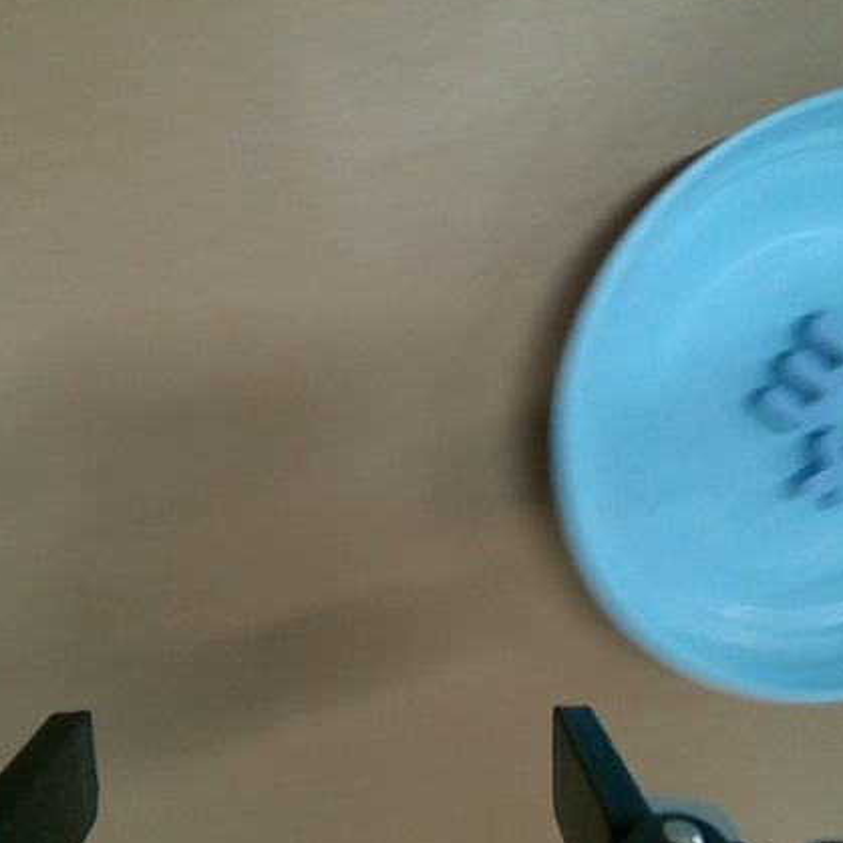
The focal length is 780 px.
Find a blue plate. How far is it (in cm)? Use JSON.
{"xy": [783, 427], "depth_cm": 26.2}
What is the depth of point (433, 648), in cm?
27.8
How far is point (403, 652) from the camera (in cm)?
27.7
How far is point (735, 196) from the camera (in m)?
0.240
